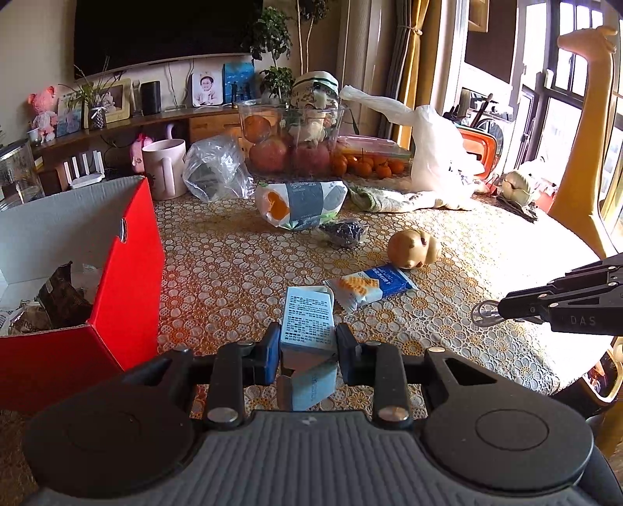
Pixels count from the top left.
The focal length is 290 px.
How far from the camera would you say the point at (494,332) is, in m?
0.267

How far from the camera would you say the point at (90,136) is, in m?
1.174

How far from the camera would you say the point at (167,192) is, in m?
0.426

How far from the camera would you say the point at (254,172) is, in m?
0.574

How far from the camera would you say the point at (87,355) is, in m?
0.120

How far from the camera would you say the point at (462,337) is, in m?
0.263

